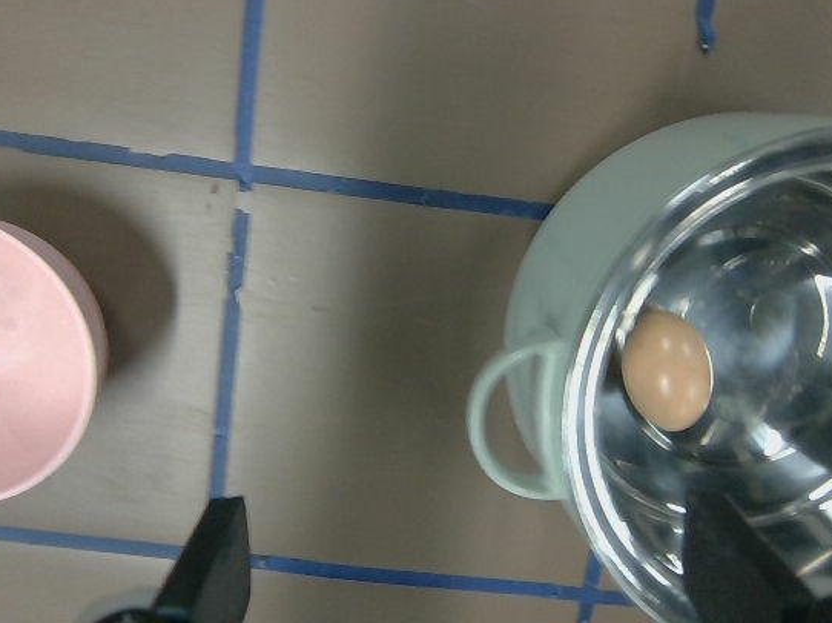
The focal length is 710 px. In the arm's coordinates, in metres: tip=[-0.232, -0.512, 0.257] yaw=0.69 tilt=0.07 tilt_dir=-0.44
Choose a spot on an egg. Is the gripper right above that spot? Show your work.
Egg: pixel (668, 376)
Spot straight below the gripper: (413, 281)
Error right in the image ~ 0.123 m
Error up in the image ~ -0.036 m
Image right, in the arm's axes = (cos(yaw), sin(yaw)) = (cos(0.69), sin(0.69)) = (0.771, 0.637)
Image up, in the arm's axes = (-sin(yaw), cos(yaw)) = (-0.637, 0.771)
Move = error right * image right + error up * image up = 0.123 * (0.771, 0.637) + (-0.036) * (-0.637, 0.771) = (0.118, 0.051) m
New position = tip + move = (-0.232, -0.512) + (0.118, 0.051) = (-0.114, -0.461) m
Distance to move = sqrt(0.118**2 + 0.051**2) = 0.129 m
Lined up (within 0.02 m)? 0.129 >= 0.02, so no
